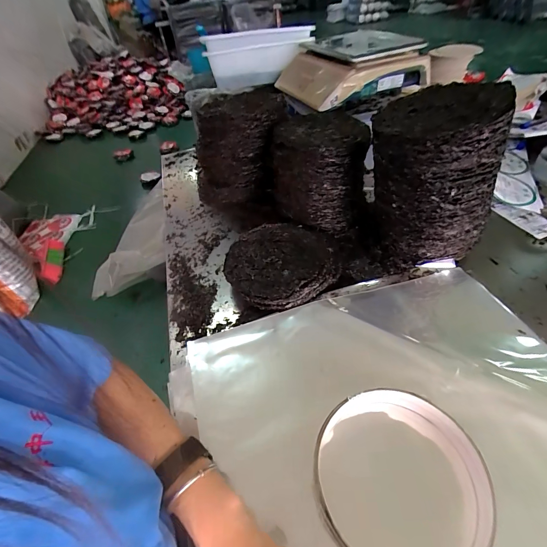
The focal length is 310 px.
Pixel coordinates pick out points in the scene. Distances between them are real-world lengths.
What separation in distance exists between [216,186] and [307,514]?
715 millimetres

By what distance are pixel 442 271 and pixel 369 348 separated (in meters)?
0.250

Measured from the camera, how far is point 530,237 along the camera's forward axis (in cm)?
66.1

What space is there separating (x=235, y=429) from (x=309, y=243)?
362mm

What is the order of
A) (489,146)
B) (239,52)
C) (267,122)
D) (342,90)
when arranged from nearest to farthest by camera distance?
(489,146)
(267,122)
(342,90)
(239,52)

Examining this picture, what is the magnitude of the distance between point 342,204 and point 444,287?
26.3cm

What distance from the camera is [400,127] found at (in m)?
0.478

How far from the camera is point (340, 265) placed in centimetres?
60.1

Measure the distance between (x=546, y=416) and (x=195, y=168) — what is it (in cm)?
106.0

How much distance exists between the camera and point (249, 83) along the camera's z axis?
1.107m

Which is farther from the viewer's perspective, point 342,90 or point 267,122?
point 342,90

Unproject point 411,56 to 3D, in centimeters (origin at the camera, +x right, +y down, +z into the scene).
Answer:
(35.5, -55.6, 79.0)

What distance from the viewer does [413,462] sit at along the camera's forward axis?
36.9cm

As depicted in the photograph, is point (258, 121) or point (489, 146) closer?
point (489, 146)

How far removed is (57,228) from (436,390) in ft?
7.833

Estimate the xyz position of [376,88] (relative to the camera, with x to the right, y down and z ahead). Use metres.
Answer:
(0.268, -0.484, 0.805)

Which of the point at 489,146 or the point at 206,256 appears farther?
the point at 206,256

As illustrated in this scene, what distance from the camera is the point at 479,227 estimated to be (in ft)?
1.785

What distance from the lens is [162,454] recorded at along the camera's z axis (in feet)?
1.031

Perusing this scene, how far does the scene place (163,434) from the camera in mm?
328

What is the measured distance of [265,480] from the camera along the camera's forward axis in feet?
1.251

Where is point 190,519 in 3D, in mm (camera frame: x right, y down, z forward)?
(-77, 228, 286)

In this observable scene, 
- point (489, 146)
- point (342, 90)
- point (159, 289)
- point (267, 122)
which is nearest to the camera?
point (489, 146)
